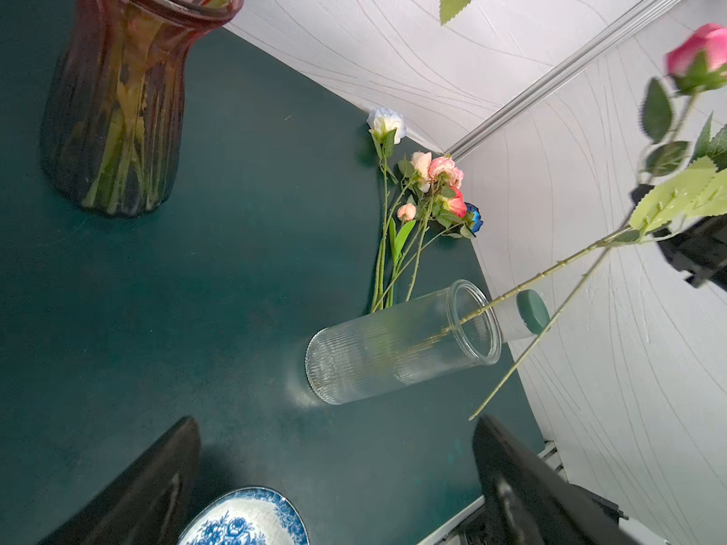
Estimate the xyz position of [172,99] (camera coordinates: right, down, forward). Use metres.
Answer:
(-0.143, -0.122, 0.213)

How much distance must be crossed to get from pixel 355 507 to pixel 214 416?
187 mm

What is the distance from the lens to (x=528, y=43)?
2.161ft

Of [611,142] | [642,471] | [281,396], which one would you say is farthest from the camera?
[611,142]

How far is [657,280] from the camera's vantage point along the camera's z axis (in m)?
0.633

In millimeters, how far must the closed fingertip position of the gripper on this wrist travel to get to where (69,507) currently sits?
242

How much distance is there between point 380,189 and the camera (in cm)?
61.3

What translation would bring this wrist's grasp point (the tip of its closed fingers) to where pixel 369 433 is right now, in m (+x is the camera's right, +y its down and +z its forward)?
(0.014, 0.142, 0.295)

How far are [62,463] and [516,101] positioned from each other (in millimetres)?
1004

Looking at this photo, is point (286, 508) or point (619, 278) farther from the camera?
point (619, 278)

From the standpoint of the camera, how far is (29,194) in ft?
0.761

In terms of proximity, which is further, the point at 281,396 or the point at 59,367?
the point at 281,396

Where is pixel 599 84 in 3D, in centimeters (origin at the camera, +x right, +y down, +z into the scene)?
(52.3, -39.5, 71.9)

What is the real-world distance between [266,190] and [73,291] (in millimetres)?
239

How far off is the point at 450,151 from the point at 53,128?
2.959 ft

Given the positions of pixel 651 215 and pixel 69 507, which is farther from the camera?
pixel 651 215

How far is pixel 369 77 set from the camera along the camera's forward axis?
623mm

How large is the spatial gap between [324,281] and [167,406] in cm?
22.9

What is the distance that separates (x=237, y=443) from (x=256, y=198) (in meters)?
0.269

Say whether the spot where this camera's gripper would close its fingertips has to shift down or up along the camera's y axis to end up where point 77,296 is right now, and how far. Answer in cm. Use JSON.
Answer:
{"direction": "up", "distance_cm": 2.8}

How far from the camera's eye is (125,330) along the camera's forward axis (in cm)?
25.0

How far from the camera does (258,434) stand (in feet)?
0.981

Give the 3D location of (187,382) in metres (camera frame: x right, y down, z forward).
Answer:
(-0.163, 0.095, 0.270)

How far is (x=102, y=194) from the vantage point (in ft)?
0.797

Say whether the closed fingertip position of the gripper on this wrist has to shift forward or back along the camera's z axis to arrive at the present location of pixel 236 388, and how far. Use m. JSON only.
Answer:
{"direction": "forward", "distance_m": 0.201}

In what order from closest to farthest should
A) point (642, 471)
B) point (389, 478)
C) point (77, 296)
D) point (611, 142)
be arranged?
1. point (77, 296)
2. point (389, 478)
3. point (642, 471)
4. point (611, 142)

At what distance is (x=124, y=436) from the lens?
228mm
